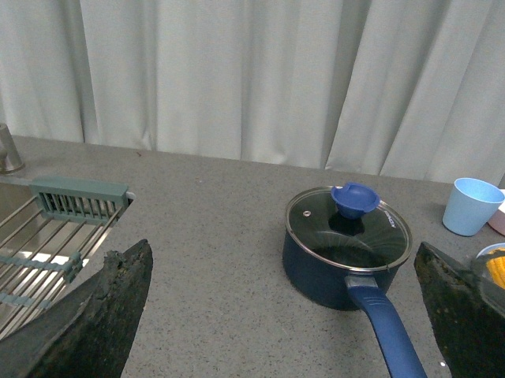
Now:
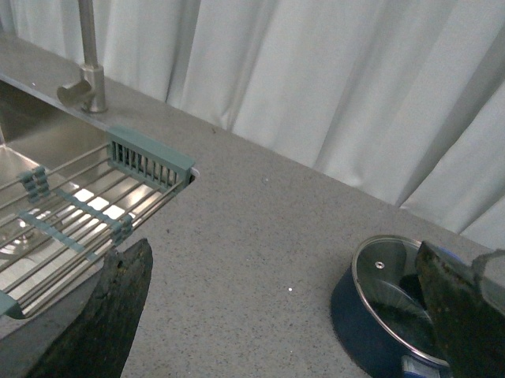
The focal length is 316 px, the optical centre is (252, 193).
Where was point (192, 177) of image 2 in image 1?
[130, 200]
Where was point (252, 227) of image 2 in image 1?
[197, 225]
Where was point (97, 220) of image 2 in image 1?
[46, 271]
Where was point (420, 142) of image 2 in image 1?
[319, 107]
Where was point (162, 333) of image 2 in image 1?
[137, 339]
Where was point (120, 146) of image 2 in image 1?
[49, 194]
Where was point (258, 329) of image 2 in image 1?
[225, 306]
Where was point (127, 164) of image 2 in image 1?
[62, 211]
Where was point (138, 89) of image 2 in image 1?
[52, 137]
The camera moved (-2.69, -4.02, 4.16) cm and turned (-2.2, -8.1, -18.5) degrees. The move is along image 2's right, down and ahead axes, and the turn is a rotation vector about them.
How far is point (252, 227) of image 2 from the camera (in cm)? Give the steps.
Same point in image 1: (197, 225)
Lens distortion: small
Corrected for the turn = (197, 225) rotated by (2.2, 8.1, 18.5) degrees = (236, 201)
Parallax in y = 201 - 227 = -26 px
Pixels from centre = 201 - 193 = 8 px
Depth = (focal length · move down - pixels from centre · move ahead) / parallax = (316 · (-4.02) - 8 · 4.16) / (-26) = (-1270.32 - 33.28) / (-26) = -1303.6 / (-26) = 50.1 cm
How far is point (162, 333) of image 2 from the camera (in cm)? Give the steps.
Same point in image 1: (137, 339)
Lens distortion: small
Corrected for the turn = (137, 339) rotated by (2.2, 8.1, 18.5) degrees = (151, 284)
Parallax in y = 284 - 333 = -49 px
Pixels from centre = 284 - 193 = 91 px
Depth = (focal length · move down - pixels from centre · move ahead) / parallax = (316 · (-4.02) - 91 · 4.16) / (-49) = (-1270.32 - 378.56) / (-49) = -1648.88 / (-49) = 33.7 cm
